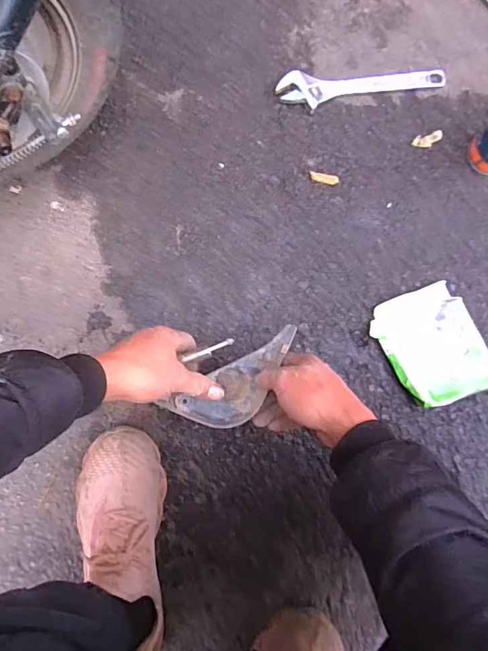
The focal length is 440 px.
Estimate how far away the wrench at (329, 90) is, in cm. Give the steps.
Opposite edges: (274, 88), (443, 87)
Actual size parallel to the image plane ≈ 24.9 cm
Apparent size = √((443 − 274)² + (88 − 87)²) = 169 px
Depth = focal length × actual size / apparent size = 440 × 24.9 / 169 = 64.8 cm
